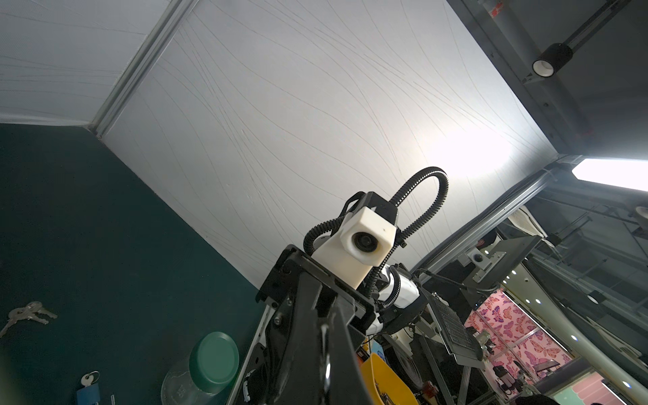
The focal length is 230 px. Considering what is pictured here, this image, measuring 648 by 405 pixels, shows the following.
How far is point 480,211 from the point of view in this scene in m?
0.700

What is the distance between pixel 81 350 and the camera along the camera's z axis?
1.153 ft

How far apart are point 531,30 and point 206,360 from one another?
281.9 centimetres

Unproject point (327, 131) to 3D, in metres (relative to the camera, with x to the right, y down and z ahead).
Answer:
(0.021, -0.173, 0.675)

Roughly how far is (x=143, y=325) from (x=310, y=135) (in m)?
0.561

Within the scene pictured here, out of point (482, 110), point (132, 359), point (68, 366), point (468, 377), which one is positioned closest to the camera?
point (468, 377)

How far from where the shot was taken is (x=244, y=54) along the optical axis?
2.125 feet

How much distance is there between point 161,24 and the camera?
0.623 m

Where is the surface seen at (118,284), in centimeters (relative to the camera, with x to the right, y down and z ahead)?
(-39.8, 16.7, 44.9)

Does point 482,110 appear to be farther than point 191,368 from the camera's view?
Yes

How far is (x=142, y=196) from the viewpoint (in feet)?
2.099

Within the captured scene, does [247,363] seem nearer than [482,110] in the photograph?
Yes

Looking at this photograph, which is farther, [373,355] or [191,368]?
[373,355]

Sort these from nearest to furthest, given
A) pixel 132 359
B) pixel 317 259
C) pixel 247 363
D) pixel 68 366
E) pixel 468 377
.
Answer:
1. pixel 468 377
2. pixel 317 259
3. pixel 68 366
4. pixel 132 359
5. pixel 247 363

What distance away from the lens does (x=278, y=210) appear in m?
0.733

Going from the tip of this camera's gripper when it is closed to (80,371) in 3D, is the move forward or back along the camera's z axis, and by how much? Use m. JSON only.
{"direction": "forward", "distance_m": 0.243}

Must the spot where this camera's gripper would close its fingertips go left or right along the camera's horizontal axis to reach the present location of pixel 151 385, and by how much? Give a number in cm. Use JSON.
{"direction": "left", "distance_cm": 28.5}

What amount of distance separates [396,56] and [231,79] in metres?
0.472

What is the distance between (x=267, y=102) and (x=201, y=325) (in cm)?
56.5

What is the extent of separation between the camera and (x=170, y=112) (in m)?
0.692

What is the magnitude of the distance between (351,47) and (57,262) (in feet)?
2.536

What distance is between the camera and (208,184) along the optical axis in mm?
729

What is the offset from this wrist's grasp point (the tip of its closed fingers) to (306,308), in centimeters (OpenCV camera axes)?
(-0.9, 2.8, 7.2)

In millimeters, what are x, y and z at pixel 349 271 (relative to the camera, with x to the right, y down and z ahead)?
(28, 67, 211)

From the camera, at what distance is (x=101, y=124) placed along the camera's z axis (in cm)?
68.9

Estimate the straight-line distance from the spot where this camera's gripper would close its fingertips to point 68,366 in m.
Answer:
0.473

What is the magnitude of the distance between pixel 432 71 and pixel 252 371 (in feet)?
2.779
